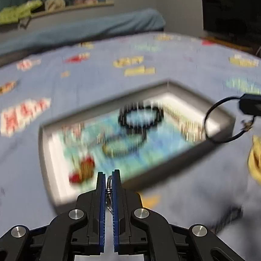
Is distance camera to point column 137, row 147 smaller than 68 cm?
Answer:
yes
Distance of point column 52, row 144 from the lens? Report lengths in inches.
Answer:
The camera is separated from point column 52, row 144 by 12.5 in.
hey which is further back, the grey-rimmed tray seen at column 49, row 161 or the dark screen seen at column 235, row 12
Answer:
Between the grey-rimmed tray seen at column 49, row 161 and the dark screen seen at column 235, row 12, the greater distance from the camera belongs to the dark screen.
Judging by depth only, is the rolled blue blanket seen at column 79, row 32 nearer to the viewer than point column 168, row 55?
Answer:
no
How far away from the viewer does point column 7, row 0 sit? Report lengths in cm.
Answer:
Measured from the camera, point column 7, row 0 is 162.0 cm away.
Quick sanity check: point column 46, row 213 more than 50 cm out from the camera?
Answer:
no
